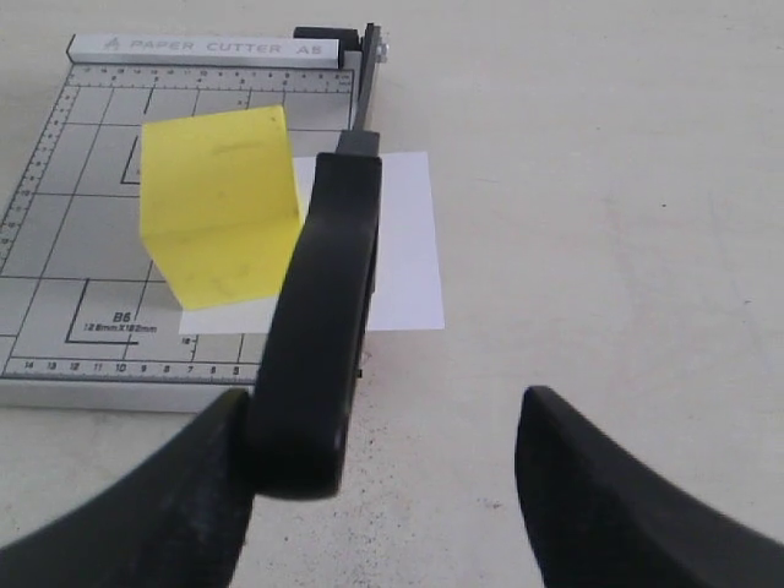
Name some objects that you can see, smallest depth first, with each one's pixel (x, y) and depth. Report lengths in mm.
1. yellow cube: [221, 216]; 234 mm
2. paper cutter: [87, 319]; 278 mm
3. white paper sheet: [407, 295]; 326 mm

